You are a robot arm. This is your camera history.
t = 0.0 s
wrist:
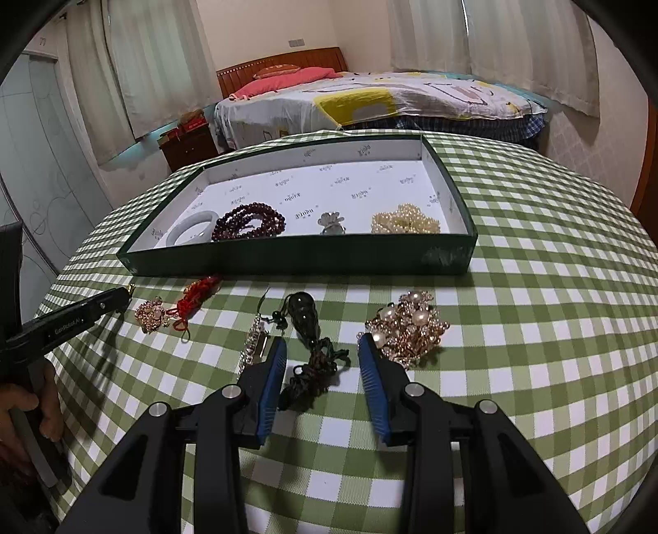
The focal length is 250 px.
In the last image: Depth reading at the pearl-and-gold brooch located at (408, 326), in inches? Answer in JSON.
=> {"value_in": 4.9}
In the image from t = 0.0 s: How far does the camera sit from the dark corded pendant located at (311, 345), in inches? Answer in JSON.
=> {"value_in": 5.5}
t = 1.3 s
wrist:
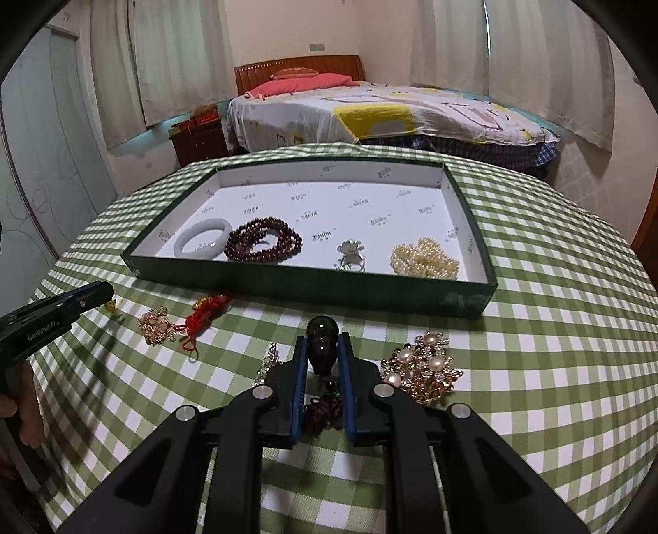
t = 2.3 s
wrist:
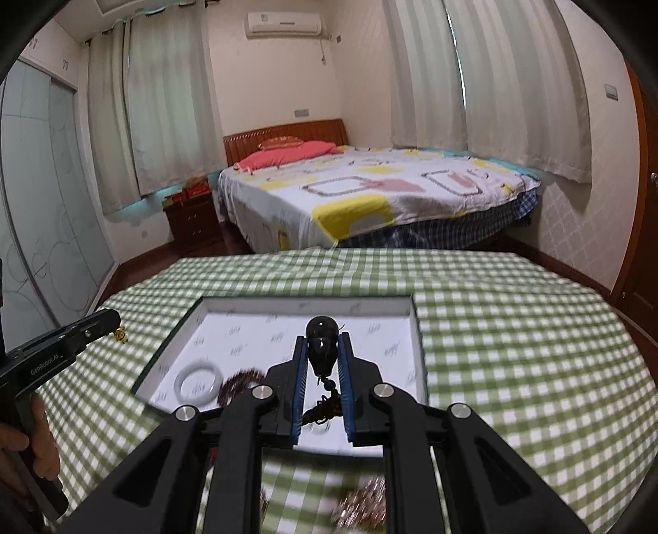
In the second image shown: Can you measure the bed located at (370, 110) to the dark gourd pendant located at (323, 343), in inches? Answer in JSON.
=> {"value_in": 23.0}
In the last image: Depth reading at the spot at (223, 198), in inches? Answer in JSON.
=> {"value_in": 84.9}
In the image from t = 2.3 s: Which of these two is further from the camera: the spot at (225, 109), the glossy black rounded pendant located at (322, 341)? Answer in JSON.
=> {"value": "spot at (225, 109)"}
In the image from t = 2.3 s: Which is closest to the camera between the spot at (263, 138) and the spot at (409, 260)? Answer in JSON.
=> {"value": "spot at (409, 260)"}
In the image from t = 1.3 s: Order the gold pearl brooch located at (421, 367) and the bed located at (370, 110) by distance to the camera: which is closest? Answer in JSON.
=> {"value": "gold pearl brooch"}
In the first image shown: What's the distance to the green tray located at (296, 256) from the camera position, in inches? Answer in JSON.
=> {"value_in": 6.6}
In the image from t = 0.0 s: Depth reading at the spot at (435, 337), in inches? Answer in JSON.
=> {"value_in": 4.6}
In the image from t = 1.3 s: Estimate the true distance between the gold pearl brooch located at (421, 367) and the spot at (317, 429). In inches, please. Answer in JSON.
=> {"value_in": 2.6}
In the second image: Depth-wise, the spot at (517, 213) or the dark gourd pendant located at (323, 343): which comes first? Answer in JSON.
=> {"value": "dark gourd pendant located at (323, 343)"}
